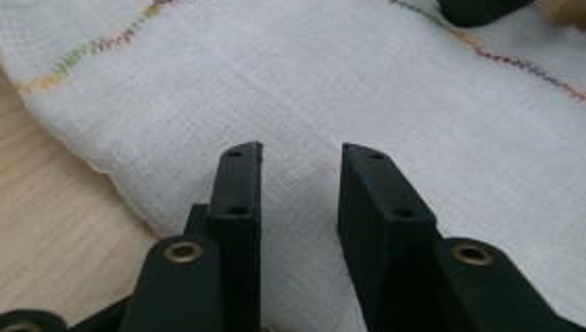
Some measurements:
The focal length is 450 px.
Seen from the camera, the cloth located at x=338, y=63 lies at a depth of 12.6 cm.
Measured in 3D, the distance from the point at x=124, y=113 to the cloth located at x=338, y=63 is 6.0 cm.
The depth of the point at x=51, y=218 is 10.5 cm.
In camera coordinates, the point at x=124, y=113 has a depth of 10.0 cm.
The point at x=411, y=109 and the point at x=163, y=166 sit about 6.7 cm from each other.
